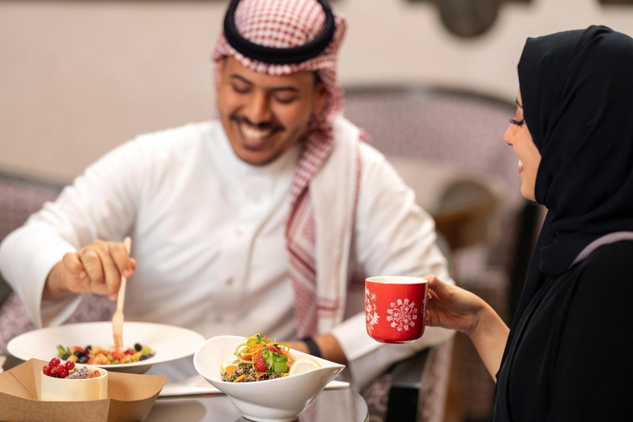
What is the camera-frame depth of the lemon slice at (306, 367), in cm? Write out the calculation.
Edge pixels: (288, 373), (320, 365)
Actual span across the line of sight ≈ 4.0 cm
Apparent span = sqrt((320 - 288)^2 + (373 - 365)^2) = 33 px
Focal length ≈ 1410 px
Distance from the camera = focal length * actual span / apparent span = 1410 * 4.0 / 33 = 170.9 cm
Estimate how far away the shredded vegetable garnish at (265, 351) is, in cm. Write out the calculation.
Edge pixels: (238, 345), (291, 364)
Actual span across the line of sight ≈ 7.2 cm
Apparent span = sqrt((291 - 238)^2 + (364 - 345)^2) = 56 px
Distance from the camera = focal length * actual span / apparent span = 1410 * 7.2 / 56 = 181.3 cm
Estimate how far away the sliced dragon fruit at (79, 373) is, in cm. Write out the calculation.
Edge pixels: (67, 376), (89, 375)
Actual span across the line of sight ≈ 2.7 cm
Apparent span = sqrt((89 - 67)^2 + (376 - 375)^2) = 22 px
Distance from the camera = focal length * actual span / apparent span = 1410 * 2.7 / 22 = 173.0 cm
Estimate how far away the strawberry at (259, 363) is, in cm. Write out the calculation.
Edge pixels: (258, 355), (266, 371)
Actual span across the line of sight ≈ 2.2 cm
Apparent span = sqrt((266 - 258)^2 + (371 - 355)^2) = 18 px
Distance from the camera = focal length * actual span / apparent span = 1410 * 2.2 / 18 = 172.3 cm
